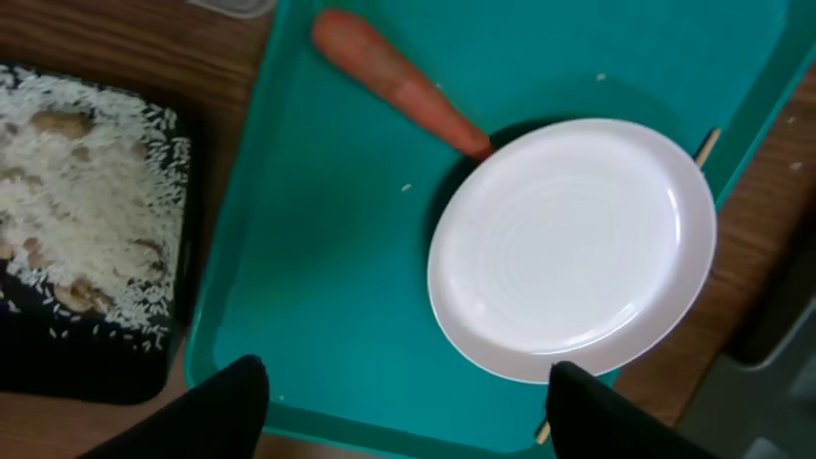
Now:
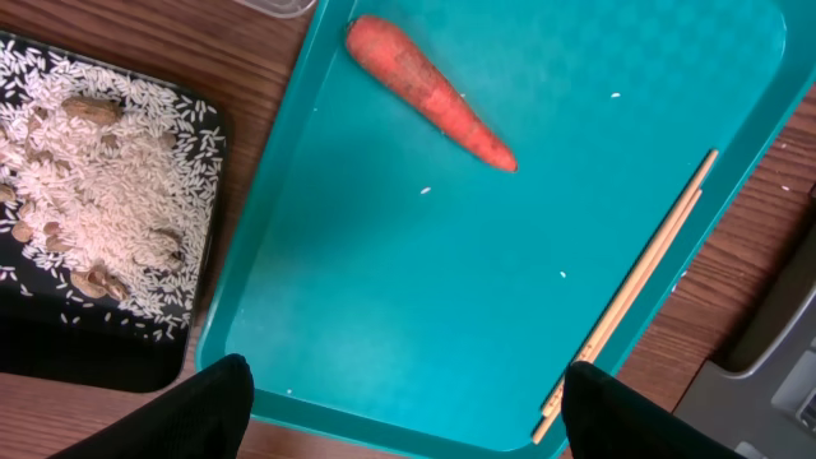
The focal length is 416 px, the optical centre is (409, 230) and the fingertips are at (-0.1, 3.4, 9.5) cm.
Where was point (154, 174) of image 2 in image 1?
[129, 184]
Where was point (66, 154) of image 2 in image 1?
[38, 170]
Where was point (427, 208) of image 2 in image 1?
[408, 206]
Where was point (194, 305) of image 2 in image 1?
[174, 316]
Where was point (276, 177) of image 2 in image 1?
[250, 181]
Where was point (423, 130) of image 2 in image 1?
[398, 123]
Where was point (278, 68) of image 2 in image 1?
[245, 69]
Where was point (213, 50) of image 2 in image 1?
[179, 56]
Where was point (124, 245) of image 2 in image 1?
[104, 257]
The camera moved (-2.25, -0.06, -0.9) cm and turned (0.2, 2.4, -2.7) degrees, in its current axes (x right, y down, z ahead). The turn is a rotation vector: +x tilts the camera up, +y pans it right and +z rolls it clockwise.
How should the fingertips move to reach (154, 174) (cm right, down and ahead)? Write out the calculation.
Same point in image 1: (129, 184)
Lens distortion: small
With the camera's turn undone = (129, 184) rotated by (-0.2, -2.4, 2.7) degrees = (106, 170)
Disparity in x = 106 - 154 = -48 px
Pixels from centre = 106 - 409 = -303 px
Depth = (focal length * move right - pixels from centre * move ahead) / disparity = (416 * (-2.25) - (-303) * (-0.9)) / (-48) = (-936 - 272.7) / (-48) = -1208.7 / (-48) = 25.2 cm
Right of the camera ~ -15.6 cm
Down from the camera ~ -3.5 cm
Offset = (right, down, depth) - fingertips = (-15.6, -3.5, 25.2) - (-0.1, 3.4, 9.5) = (-15.5, -6.9, 15.7) cm
Would the fingertips close on that exact spot? no
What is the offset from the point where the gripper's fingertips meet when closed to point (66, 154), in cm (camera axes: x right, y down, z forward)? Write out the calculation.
Same point in image 1: (38, 170)
Lens distortion: small
With the camera's turn undone = (38, 170) rotated by (-0.2, -2.4, 2.7) degrees = (9, 151)
Disparity in x = 9 - 66 = -57 px
Pixels from centre = 9 - 409 = -400 px
Depth = (focal length * move right - pixels from centre * move ahead) / disparity = (416 * (-2.25) - (-400) * (-0.9)) / (-57) = (-936 - 360) / (-57) = -1296 / (-57) = 22.7 cm
Right of the camera ~ -19.0 cm
Down from the camera ~ -4.2 cm
Offset = (right, down, depth) - fingertips = (-19.0, -4.2, 22.7) - (-0.1, 3.4, 9.5) = (-18.9, -7.6, 13.2) cm
Would the fingertips close on that exact spot? no
